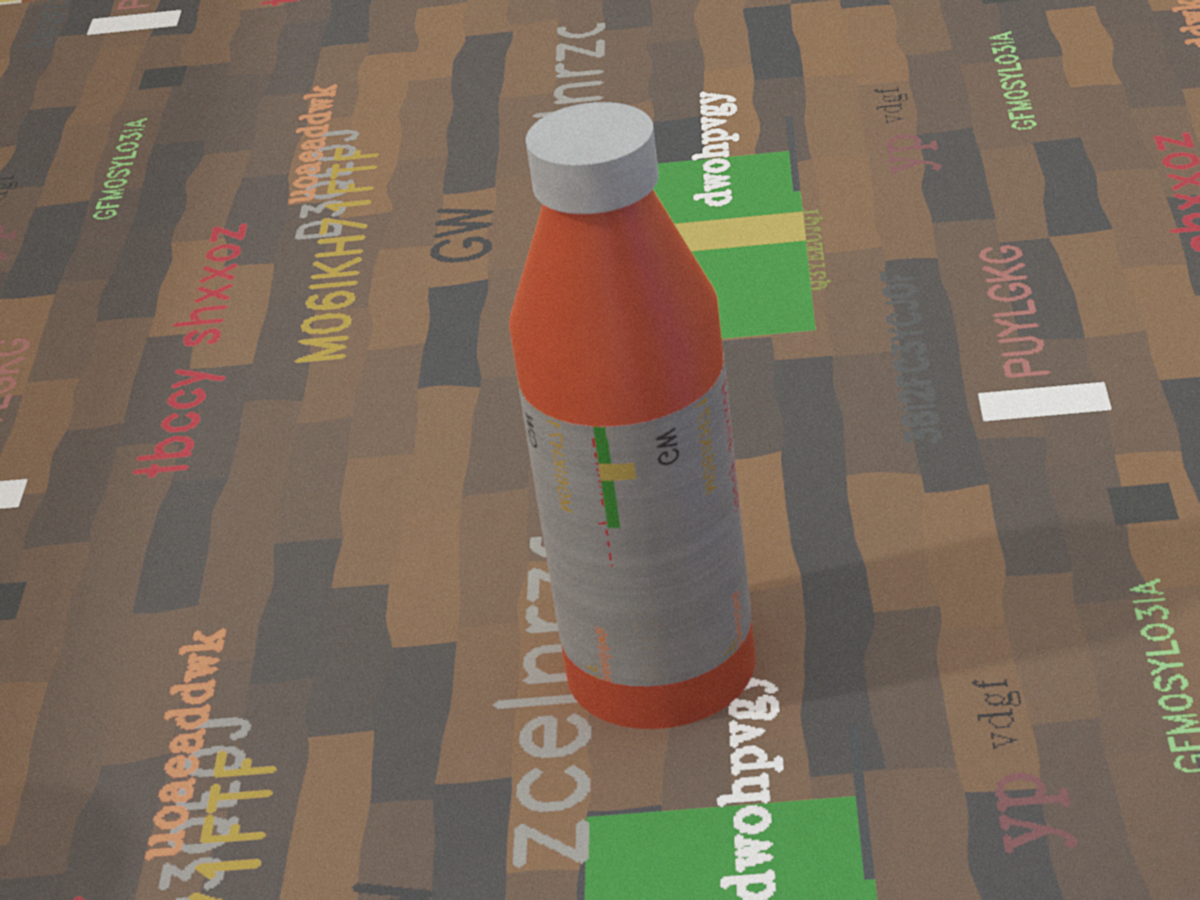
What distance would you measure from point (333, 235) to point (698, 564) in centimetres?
30.4

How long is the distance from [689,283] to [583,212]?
35 mm

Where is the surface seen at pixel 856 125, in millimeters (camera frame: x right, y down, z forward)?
(93, -118, 924)

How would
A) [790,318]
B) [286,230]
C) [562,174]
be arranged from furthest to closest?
[286,230]
[790,318]
[562,174]

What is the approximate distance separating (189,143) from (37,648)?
0.300 metres

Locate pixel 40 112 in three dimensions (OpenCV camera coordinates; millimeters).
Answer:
(-222, -134, 1010)

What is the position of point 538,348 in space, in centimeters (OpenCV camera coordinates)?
(-1.5, -2.4, 61.2)

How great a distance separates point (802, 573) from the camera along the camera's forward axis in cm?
71.7

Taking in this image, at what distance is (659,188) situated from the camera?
90.3 cm

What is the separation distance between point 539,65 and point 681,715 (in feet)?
1.292

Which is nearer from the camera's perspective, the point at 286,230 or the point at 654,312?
the point at 654,312

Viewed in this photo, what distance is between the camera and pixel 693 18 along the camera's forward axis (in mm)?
1010

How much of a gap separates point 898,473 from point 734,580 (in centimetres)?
10.9

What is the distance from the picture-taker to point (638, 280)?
601 millimetres

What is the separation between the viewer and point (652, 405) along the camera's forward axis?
612 mm

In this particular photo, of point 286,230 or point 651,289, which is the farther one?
point 286,230

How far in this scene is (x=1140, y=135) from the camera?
894 millimetres

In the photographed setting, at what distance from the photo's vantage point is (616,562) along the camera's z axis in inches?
25.16

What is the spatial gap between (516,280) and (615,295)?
0.266m

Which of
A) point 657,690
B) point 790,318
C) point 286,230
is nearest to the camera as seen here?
point 657,690

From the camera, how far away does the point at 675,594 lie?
0.646m

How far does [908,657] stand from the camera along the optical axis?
0.682m

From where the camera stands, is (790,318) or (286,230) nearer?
(790,318)
